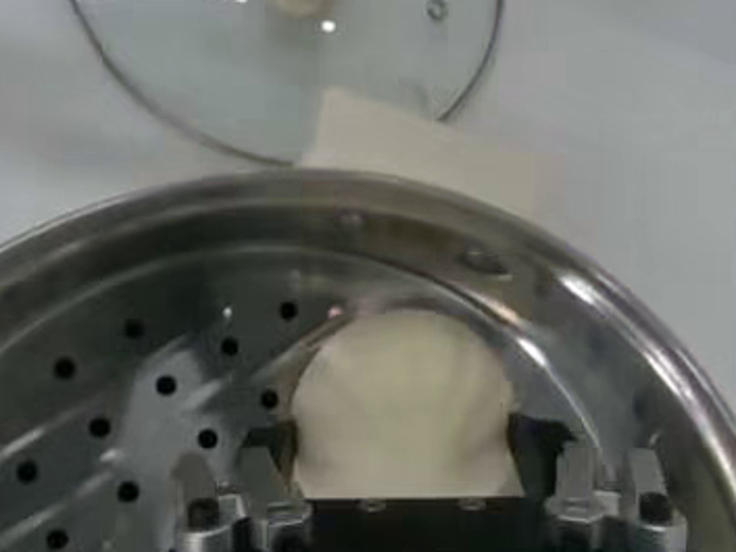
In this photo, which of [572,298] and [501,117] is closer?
[572,298]

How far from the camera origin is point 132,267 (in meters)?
0.22

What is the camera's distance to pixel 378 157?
0.22m

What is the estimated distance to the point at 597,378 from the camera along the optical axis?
25.3cm

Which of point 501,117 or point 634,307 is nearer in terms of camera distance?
point 634,307

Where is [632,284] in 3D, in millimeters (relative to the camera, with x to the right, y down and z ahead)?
(181, 6, 466)

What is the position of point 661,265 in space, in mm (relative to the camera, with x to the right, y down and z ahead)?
(205, -7, 475)

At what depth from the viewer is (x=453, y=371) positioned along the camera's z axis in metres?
0.23

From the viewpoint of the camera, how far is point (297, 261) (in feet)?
0.78

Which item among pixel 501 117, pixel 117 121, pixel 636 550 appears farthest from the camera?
pixel 501 117

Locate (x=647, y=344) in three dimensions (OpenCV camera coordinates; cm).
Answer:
(8.8, 2.2, 21.5)

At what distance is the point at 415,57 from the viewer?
1.489 feet

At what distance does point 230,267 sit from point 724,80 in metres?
0.45

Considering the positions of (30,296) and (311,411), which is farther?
(311,411)

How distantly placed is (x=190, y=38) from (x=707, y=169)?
1.223ft

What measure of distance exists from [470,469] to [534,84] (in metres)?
0.33

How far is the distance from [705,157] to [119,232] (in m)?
0.45

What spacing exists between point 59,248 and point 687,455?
0.729 feet

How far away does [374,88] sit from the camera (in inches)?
17.35

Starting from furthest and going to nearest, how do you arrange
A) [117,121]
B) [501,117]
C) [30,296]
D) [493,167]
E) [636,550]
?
1. [501,117]
2. [117,121]
3. [493,167]
4. [30,296]
5. [636,550]

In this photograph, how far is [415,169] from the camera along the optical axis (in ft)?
0.72

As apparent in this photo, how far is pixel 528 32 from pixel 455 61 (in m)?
0.06

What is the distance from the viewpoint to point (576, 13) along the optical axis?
0.49 m
